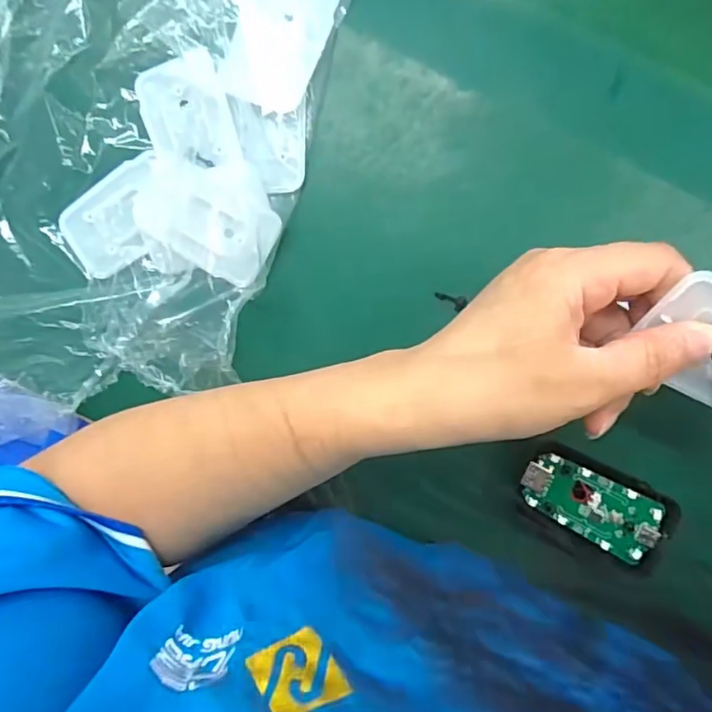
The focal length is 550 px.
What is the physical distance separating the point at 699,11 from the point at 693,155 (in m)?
0.069

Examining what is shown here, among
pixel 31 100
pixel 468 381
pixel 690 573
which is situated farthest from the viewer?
pixel 31 100

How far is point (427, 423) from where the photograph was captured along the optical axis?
0.200m

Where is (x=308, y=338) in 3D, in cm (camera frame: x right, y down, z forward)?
(-2.6, -1.0, 30.0)

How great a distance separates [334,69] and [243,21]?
2.07 inches

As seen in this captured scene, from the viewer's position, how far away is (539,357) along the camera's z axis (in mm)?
187

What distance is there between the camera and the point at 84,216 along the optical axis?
29.4 cm

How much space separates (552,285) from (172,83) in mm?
224

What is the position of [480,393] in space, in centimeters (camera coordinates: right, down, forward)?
(4.3, 1.3, 19.2)

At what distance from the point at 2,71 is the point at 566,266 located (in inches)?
11.78

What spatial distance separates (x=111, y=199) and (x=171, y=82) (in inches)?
2.70

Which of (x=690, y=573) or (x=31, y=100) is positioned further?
(x=31, y=100)

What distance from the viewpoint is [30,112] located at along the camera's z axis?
0.286m

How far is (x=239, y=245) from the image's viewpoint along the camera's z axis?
286 millimetres

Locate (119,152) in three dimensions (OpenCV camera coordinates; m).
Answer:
(-0.126, -0.109, 0.293)

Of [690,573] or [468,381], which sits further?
[690,573]

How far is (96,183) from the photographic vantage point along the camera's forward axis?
11.58 inches

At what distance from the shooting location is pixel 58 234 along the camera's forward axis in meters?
0.300

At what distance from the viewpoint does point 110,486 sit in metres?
0.261

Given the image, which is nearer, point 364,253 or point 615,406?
point 615,406

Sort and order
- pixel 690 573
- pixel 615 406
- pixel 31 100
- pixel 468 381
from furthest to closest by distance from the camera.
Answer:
pixel 31 100 → pixel 690 573 → pixel 615 406 → pixel 468 381

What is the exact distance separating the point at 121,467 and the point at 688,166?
316mm

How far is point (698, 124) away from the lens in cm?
26.9
